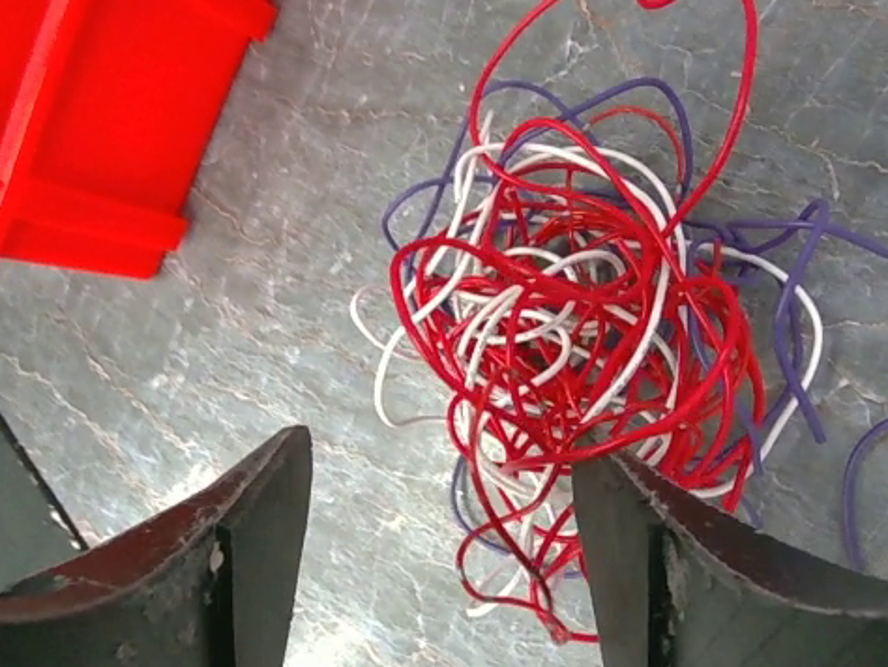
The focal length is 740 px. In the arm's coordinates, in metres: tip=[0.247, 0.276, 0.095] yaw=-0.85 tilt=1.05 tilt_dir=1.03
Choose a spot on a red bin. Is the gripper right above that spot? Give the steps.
Red bin: pixel (47, 55)
Spot straight below the gripper: (520, 441)
Gap right in the picture ≈ -0.137 m
Gap up in the picture ≈ 0.119 m
Picture right, in the arm's axes = (cos(yaw), sin(yaw)) = (cos(-0.85), sin(-0.85)) = (0.660, -0.751)
Picture up, in the arm's axes = (-sin(yaw), cos(yaw)) = (0.751, 0.660)
Move = gap right * picture right + gap up * picture up = -0.137 * (0.660, -0.751) + 0.119 * (0.751, 0.660) = (-0.001, 0.181) m
Target = tip + move = (0.247, 0.276) + (-0.001, 0.181) = (0.246, 0.457) m
Distance to move = sqrt((-0.001)^2 + 0.181^2) = 0.181 m
Lined up (within 0.02 m)? 0.181 >= 0.02, so no
